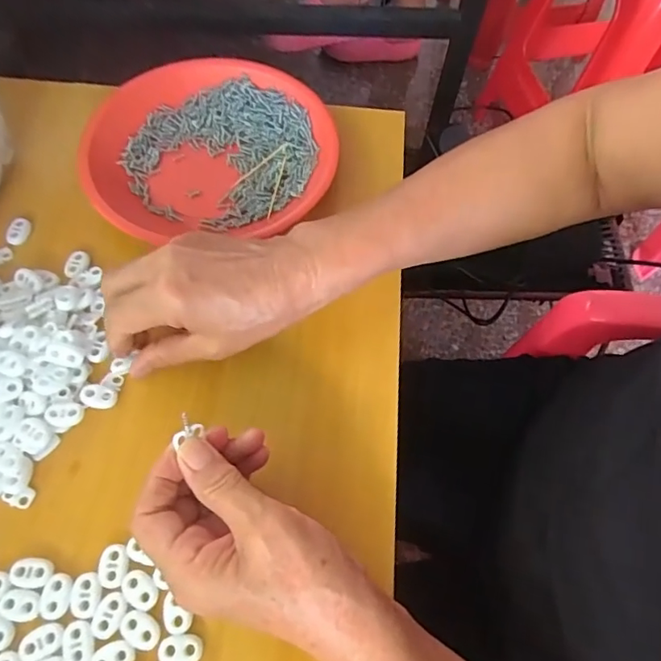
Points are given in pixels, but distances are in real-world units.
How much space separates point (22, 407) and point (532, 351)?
42.8cm

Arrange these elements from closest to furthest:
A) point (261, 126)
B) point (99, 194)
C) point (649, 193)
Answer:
point (649, 193) → point (99, 194) → point (261, 126)

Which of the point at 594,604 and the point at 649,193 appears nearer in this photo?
the point at 594,604

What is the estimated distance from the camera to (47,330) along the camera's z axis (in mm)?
338

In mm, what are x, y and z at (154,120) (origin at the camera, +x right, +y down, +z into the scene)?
(-149, -178, 440)

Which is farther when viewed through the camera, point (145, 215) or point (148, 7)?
point (148, 7)

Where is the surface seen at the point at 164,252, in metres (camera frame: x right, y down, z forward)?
(-0.095, -0.044, 0.296)

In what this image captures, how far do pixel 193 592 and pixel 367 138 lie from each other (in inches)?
14.87

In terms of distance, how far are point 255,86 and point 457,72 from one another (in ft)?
1.117

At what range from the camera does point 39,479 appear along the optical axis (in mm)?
315

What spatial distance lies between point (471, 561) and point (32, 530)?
1.013 feet

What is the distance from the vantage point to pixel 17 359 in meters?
0.323

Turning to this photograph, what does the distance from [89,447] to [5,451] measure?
0.046 metres

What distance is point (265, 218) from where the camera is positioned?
399 millimetres

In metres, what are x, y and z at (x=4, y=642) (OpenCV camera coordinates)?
(-0.171, 0.164, 0.272)

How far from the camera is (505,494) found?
1.254 feet

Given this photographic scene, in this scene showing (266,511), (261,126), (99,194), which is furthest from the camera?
(261,126)

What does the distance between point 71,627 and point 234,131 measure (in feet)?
1.210

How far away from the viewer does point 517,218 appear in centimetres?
34.4

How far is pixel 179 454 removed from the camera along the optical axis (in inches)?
10.43

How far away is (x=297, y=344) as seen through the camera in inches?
13.78

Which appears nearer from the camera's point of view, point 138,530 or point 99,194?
point 138,530

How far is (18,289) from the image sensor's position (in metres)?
0.360
